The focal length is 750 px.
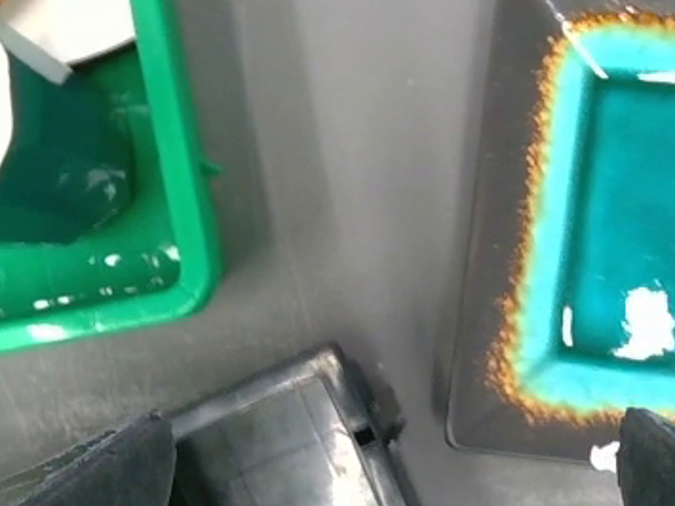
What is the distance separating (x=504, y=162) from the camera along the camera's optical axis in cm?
30.9

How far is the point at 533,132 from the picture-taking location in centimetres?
31.1

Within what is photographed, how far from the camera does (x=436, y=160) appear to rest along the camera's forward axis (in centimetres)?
33.7

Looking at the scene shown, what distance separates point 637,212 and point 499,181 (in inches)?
2.43

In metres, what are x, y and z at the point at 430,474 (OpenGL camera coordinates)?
(0.042, -0.100, -0.328)

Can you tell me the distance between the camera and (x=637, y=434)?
13.0 cm

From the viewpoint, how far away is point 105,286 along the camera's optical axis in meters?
0.359

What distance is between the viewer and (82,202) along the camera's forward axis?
1.017 feet

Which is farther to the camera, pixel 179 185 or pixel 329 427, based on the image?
pixel 329 427

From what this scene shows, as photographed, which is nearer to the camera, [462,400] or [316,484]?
[462,400]

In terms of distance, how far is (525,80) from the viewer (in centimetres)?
31.1

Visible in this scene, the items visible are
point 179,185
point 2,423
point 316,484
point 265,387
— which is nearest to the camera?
point 265,387

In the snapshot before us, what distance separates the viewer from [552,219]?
31.1cm

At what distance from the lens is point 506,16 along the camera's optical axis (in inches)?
12.22

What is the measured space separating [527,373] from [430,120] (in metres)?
0.121

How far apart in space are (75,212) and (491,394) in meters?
0.183

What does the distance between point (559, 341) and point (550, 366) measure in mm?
11

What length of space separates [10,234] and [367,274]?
0.144 m

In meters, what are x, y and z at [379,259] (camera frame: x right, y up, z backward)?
(0.019, -0.003, -0.339)

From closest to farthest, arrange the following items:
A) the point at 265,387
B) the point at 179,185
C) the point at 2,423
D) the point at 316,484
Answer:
the point at 265,387 → the point at 179,185 → the point at 316,484 → the point at 2,423

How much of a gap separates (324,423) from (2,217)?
15.5cm

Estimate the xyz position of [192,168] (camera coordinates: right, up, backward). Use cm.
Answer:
(-5.4, 3.1, -29.4)

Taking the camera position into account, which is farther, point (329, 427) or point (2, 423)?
point (2, 423)
